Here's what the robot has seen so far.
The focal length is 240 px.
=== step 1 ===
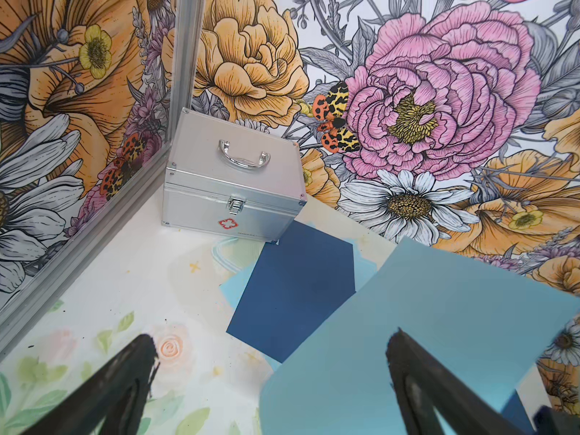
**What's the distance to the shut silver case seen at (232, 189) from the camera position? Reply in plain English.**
Roughly 41.2 cm.

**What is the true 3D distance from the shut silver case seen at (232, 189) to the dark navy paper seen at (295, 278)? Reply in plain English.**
Just about 24.3 cm.

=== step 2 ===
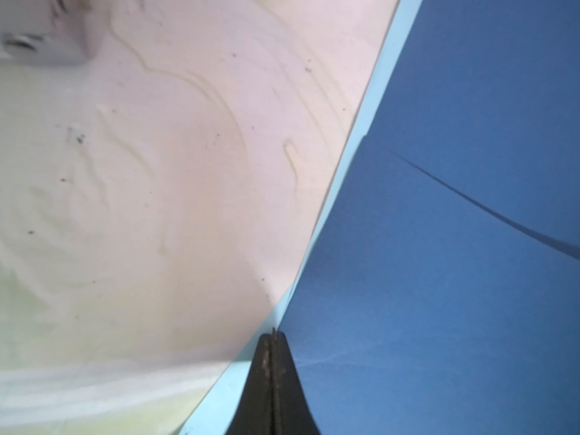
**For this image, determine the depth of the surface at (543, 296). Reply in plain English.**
Estimated at 14.0 cm.

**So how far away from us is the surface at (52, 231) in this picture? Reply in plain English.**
About 6.9 cm from the camera.

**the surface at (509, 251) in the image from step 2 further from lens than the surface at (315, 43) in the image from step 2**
yep

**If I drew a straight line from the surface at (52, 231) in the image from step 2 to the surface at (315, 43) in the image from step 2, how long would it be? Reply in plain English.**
Around 10.3 cm, point to point.

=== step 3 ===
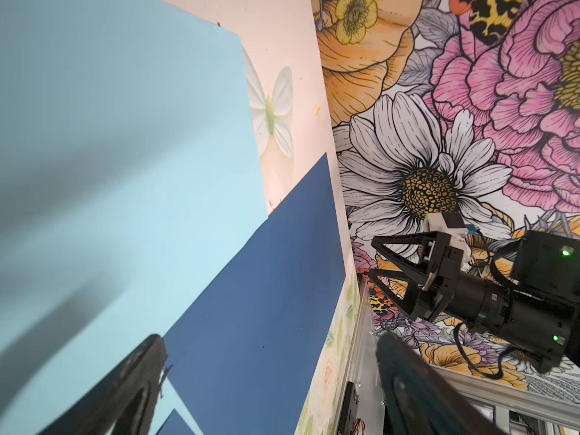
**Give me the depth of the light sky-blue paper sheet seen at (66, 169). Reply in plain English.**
Close to 8.7 cm.

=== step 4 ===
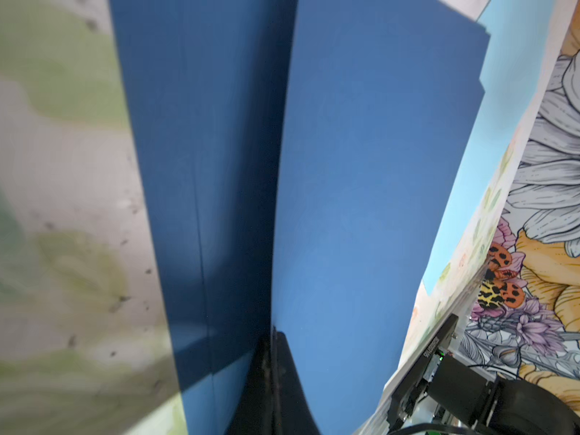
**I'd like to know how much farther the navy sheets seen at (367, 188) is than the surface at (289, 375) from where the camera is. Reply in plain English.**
About 3.8 cm further away.

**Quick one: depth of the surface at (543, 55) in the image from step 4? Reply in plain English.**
30.4 cm from the camera.

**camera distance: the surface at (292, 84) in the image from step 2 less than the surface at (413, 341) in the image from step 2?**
yep

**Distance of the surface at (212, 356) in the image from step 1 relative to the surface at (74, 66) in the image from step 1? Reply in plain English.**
Around 42.5 cm, point to point.

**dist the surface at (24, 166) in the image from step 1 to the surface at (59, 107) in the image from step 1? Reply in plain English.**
I'd say 7.7 cm.

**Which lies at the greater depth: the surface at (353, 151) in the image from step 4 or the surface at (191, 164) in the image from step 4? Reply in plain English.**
The farther one is the surface at (353, 151) in the image from step 4.

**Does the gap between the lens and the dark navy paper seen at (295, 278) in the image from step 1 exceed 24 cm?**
yep

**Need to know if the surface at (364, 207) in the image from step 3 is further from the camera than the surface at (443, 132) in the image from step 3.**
yep

